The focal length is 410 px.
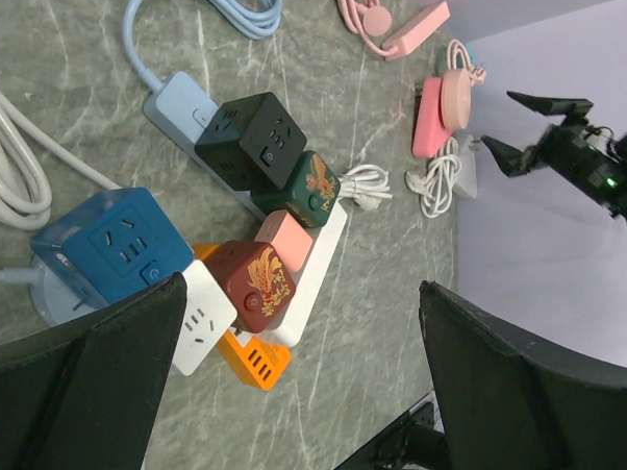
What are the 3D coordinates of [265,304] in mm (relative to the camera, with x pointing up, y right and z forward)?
(-55, -38, 321)

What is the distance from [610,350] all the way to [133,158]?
0.847m

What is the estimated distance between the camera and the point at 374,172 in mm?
551

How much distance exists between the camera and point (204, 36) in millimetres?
383

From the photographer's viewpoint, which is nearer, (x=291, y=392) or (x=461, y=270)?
(x=291, y=392)

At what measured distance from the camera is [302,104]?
0.488 metres

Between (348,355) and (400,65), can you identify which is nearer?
(348,355)

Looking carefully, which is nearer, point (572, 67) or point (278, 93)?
point (278, 93)

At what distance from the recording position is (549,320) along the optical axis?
79.7 cm

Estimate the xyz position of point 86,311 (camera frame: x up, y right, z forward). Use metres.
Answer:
(-0.053, -0.157, 0.281)

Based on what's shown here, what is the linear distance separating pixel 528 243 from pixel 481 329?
0.823m

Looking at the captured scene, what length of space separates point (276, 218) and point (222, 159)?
71mm

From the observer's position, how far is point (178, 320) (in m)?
0.143

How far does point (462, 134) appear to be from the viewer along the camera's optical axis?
85.1 centimetres

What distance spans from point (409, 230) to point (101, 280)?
55.4 centimetres

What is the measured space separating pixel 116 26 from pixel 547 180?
775 mm

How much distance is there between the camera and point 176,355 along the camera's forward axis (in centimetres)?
26.7

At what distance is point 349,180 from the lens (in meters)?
0.498

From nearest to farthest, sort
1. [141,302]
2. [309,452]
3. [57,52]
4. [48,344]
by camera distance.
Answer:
[48,344] < [141,302] < [57,52] < [309,452]

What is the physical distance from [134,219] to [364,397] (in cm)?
47.3

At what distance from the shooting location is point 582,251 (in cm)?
75.6

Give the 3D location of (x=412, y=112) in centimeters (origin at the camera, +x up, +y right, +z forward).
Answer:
(21.3, 17.3, 70.6)

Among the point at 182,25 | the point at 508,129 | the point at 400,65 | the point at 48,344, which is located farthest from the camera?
the point at 508,129
